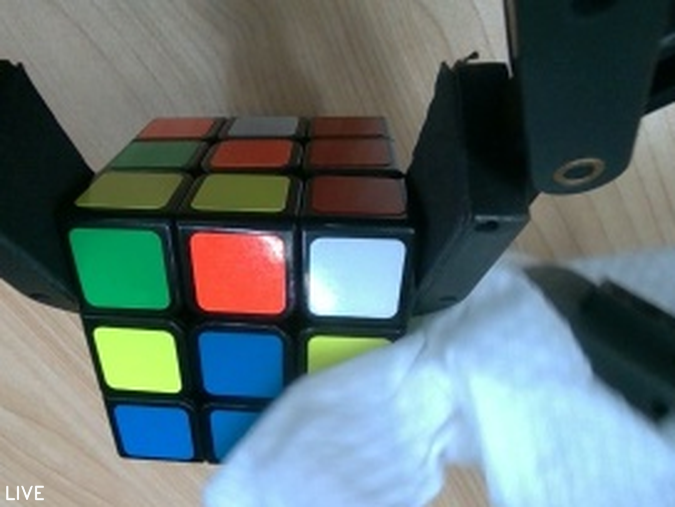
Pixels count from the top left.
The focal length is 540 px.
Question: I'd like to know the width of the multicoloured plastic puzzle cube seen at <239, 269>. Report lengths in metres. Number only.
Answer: 0.051

